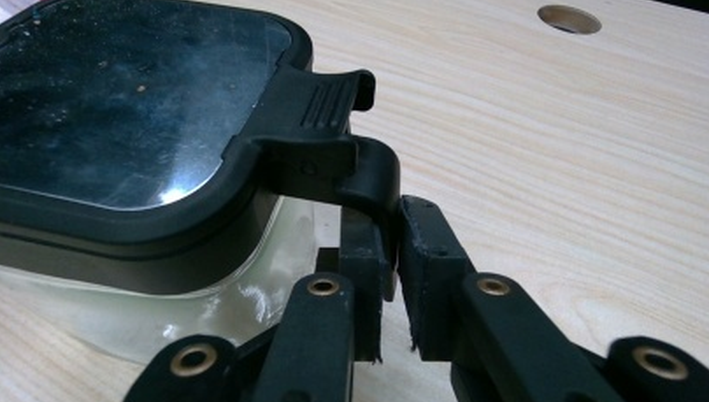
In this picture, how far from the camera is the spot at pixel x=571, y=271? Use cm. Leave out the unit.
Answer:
15.8
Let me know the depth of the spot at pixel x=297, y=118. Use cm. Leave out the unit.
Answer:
8.2
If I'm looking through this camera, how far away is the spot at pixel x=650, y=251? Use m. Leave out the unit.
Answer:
0.167
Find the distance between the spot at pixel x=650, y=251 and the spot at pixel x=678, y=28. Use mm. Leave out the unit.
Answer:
252
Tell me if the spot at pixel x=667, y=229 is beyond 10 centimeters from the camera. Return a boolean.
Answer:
True
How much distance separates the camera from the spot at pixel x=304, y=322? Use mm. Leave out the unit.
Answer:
60
